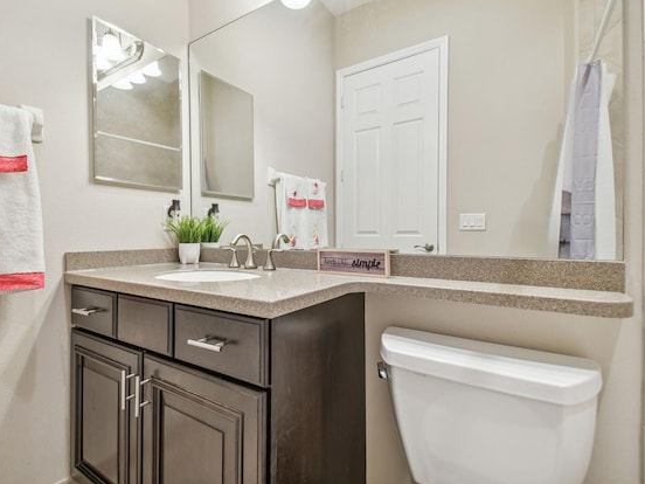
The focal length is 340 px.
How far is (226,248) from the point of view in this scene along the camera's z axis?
169 cm

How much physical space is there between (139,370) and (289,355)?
551 mm

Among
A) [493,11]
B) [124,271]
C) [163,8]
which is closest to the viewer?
[493,11]

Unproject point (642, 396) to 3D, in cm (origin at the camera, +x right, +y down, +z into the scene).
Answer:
(76, 37, 80)

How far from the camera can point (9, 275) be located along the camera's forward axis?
1136mm

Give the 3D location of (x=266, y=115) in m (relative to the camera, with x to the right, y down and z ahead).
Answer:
(-0.25, -0.58, 1.58)

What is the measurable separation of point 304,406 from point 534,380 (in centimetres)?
55

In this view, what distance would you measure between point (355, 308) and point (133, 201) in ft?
3.77

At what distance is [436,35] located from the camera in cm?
113

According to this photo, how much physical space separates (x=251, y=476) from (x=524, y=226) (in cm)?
98

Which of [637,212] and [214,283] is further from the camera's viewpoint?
[214,283]

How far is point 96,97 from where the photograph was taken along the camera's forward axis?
1462 millimetres

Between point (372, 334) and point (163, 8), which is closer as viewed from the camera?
point (372, 334)

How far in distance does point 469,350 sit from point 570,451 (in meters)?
0.28

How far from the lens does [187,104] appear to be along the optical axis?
184 centimetres

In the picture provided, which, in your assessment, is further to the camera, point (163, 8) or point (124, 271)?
point (163, 8)

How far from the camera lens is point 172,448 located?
0.99m

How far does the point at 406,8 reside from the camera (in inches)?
46.8

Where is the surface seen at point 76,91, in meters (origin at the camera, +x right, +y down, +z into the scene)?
(-1.00, -0.61, 1.41)

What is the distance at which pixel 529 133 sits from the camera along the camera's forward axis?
0.97 meters

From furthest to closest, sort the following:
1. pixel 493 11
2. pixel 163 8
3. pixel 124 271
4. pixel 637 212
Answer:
pixel 163 8
pixel 124 271
pixel 493 11
pixel 637 212

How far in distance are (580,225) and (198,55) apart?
189 cm

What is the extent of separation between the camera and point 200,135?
1850mm
